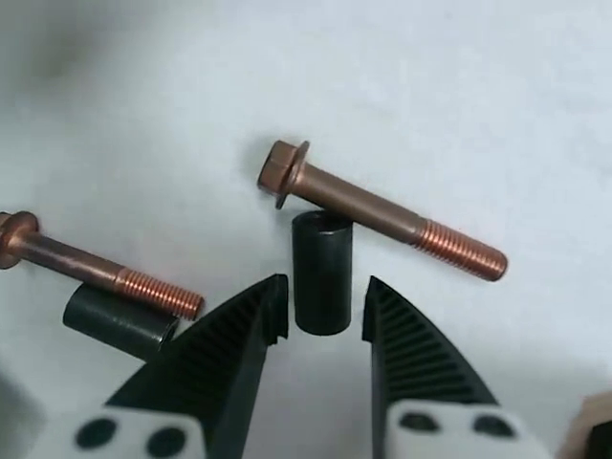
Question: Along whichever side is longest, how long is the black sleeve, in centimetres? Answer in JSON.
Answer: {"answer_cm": 3.8}

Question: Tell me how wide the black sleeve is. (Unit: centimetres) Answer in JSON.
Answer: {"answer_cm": 1.8}

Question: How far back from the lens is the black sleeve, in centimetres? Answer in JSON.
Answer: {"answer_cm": 12.6}

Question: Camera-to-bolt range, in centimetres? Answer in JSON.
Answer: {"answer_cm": 12.1}

